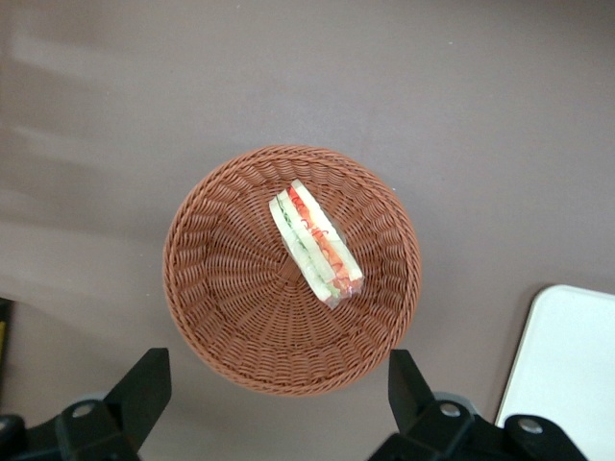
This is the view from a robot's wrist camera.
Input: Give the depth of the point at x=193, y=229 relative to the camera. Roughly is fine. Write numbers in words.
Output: forty-three centimetres
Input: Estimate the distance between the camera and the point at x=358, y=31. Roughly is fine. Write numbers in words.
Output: forty-four centimetres
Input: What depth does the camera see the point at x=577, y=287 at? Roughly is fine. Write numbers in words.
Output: forty-eight centimetres
